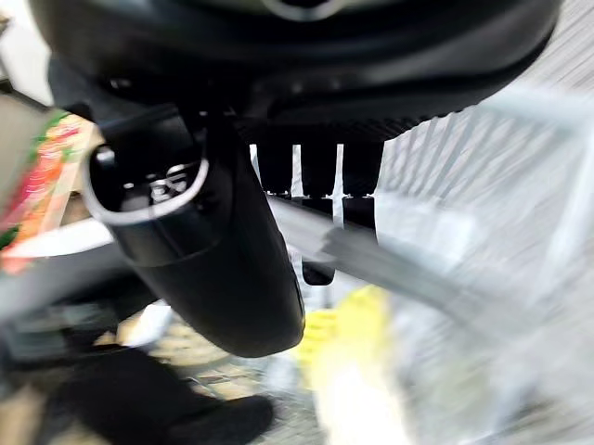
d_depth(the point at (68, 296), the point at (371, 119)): 4.6 centimeters
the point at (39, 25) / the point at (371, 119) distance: 6.5 centimeters
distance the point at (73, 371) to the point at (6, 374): 2.2 centimeters
